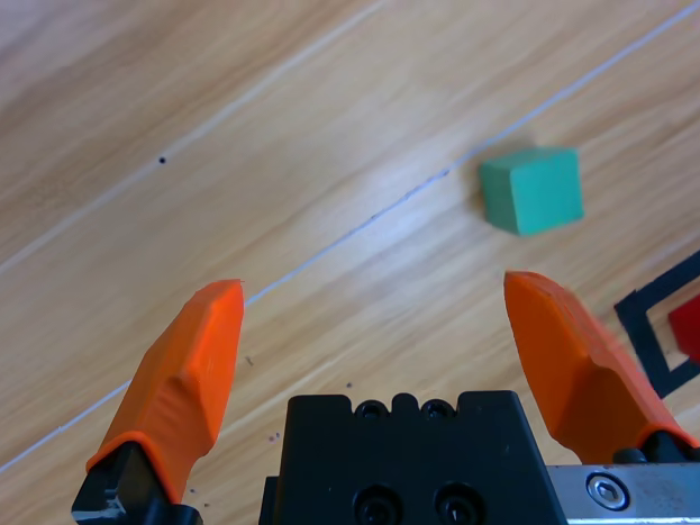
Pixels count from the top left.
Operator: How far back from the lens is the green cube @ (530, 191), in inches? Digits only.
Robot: 9.5
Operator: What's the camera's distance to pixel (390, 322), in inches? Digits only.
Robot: 11.7
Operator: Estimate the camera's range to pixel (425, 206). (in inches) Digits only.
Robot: 10.9
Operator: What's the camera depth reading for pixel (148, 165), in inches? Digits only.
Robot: 9.7
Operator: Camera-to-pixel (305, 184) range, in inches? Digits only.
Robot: 10.3
